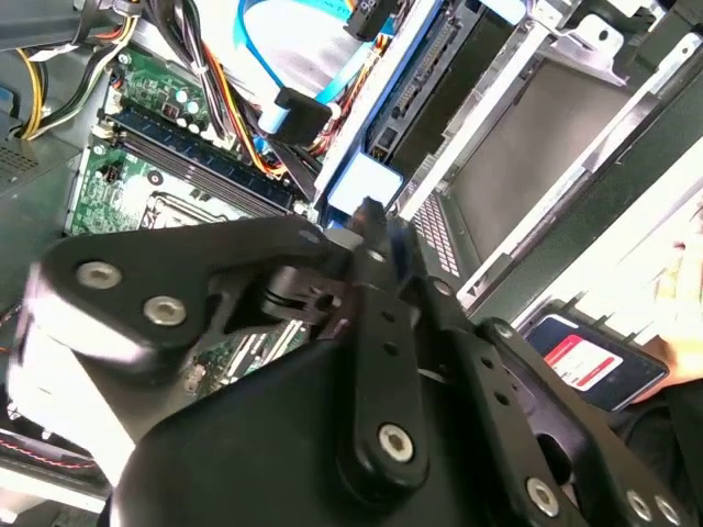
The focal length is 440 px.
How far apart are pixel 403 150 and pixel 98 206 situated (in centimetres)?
28.2

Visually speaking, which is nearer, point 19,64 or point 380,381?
point 380,381

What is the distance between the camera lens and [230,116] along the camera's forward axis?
0.826ft

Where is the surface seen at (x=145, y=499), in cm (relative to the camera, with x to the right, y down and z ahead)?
(-2.4, 2.8, 5.0)

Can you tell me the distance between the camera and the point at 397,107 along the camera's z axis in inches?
6.68

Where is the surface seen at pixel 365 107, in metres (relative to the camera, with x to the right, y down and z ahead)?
(0.006, -0.062, 0.175)

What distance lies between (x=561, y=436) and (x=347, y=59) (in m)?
0.271

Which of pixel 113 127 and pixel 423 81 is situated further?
pixel 113 127

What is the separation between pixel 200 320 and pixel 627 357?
1.519 feet

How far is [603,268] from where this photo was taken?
380 mm

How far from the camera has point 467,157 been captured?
0.325 m

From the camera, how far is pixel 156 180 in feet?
1.093

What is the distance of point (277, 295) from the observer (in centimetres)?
10.7

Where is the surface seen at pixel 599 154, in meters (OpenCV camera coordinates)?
(0.092, -0.040, 0.160)

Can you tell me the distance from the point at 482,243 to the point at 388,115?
0.351ft

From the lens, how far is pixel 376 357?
0.079 meters

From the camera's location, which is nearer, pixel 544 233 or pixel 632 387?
pixel 544 233

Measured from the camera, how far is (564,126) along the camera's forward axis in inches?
8.56

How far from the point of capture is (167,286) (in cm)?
7.5

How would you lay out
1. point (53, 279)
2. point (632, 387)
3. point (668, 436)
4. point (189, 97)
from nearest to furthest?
point (53, 279)
point (189, 97)
point (632, 387)
point (668, 436)

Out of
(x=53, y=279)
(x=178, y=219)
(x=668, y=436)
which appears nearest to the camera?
(x=53, y=279)

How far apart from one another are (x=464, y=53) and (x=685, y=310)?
1.093ft
